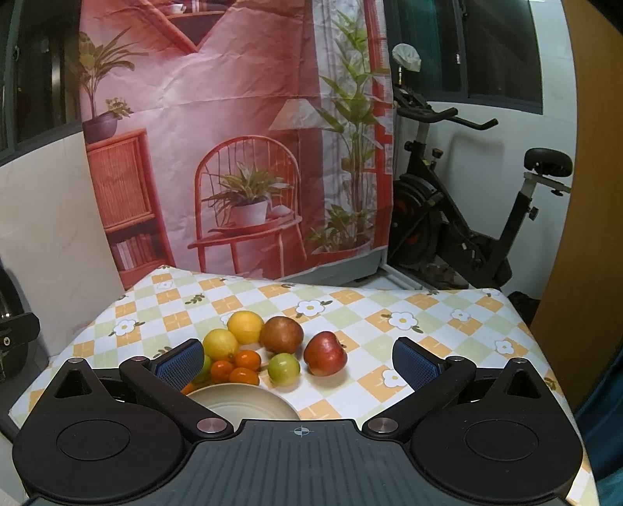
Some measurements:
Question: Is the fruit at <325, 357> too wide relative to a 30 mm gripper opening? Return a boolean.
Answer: True

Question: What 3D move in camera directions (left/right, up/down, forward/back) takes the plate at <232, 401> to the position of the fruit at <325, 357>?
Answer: Right 128 mm, up 61 mm and forward 20 mm.

